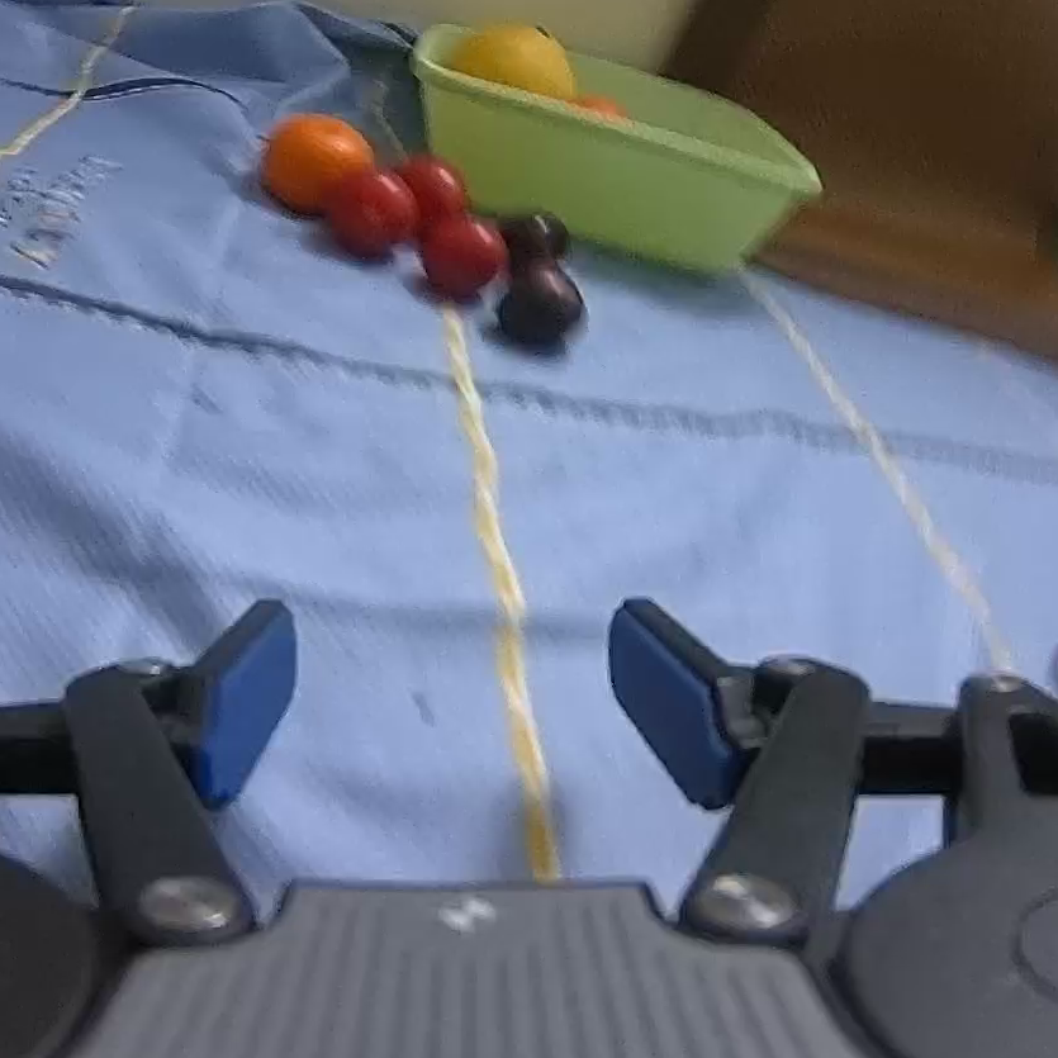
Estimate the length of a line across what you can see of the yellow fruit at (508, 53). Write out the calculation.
Actual size: about 5.5 cm
Endpoints: (460, 41), (571, 70)
Apparent size = sqrt((571 - 460)^2 + (70 - 41)^2) = 115 px
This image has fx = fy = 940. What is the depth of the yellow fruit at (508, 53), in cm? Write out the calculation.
Depth = focal length * actual size / apparent size = 940 * 5.5 / 115 = 45.0 cm
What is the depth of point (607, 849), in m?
0.154
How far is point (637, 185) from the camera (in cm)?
35.2
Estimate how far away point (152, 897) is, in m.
0.061
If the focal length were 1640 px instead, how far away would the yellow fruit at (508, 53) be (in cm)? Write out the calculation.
Depth = focal length * actual size / apparent size = 1640 * 5.5 / 115 = 78.4 cm
